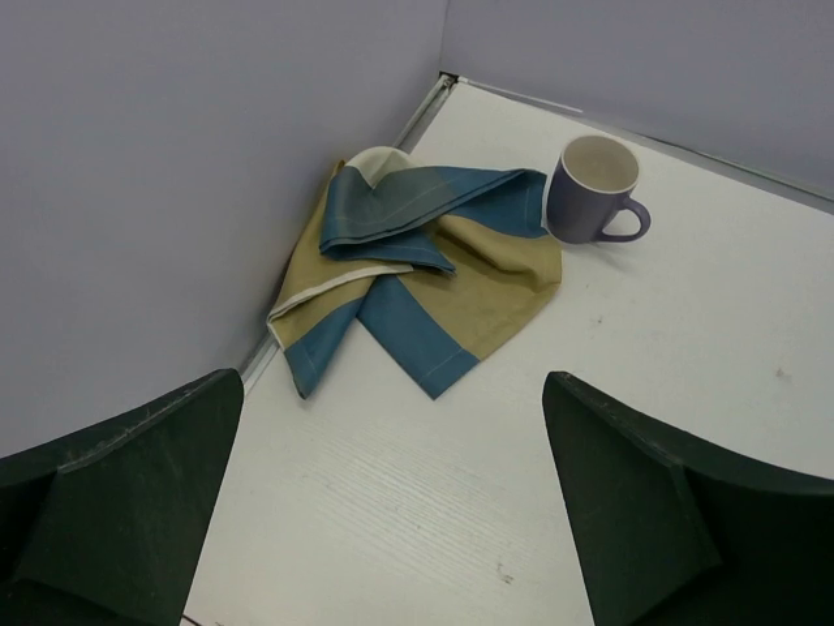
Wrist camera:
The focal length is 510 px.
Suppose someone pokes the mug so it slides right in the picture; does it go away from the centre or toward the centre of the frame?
away from the centre
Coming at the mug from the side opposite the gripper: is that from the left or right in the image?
right
